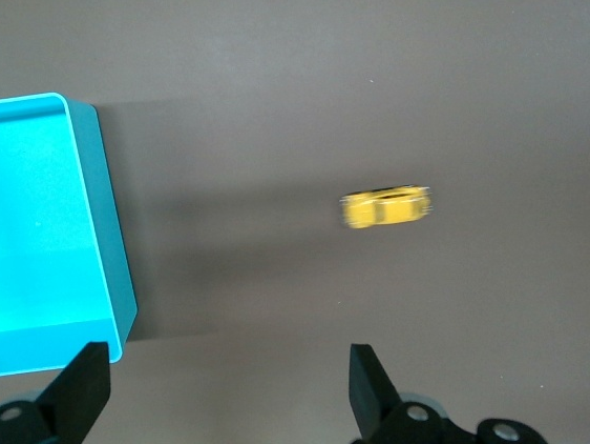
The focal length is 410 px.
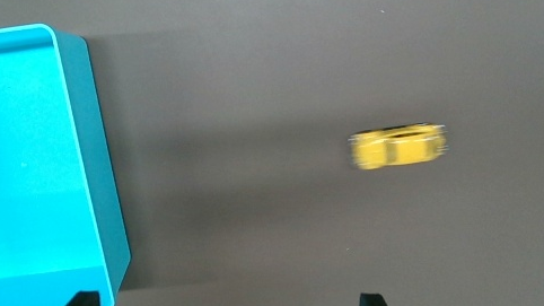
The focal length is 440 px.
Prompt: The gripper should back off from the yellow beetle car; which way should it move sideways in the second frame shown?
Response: left

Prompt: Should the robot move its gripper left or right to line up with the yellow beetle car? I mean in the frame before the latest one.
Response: right

